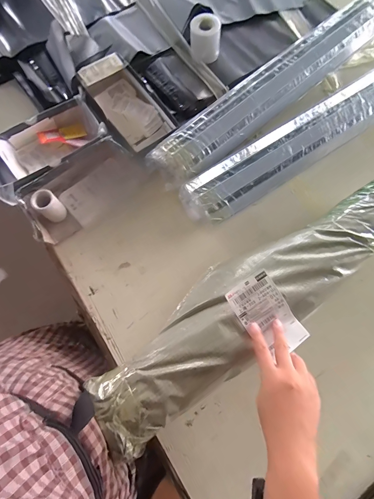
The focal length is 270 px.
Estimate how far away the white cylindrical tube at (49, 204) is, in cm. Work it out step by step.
Edges: (34, 192), (63, 220)
Real size: about 7.7 cm
Apparent size = sqrt((63 - 34)^2 + (220 - 192)^2) = 40 px
Depth = focal length * real size / apparent size = 270 * 7.7 / 40 = 52.0 cm
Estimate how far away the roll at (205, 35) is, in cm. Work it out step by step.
Edges: (206, 12), (206, 64)
Real size: about 11.5 cm
Apparent size = 64 - 12 = 52 px
Depth = focal length * real size / apparent size = 270 * 11.5 / 52 = 59.7 cm
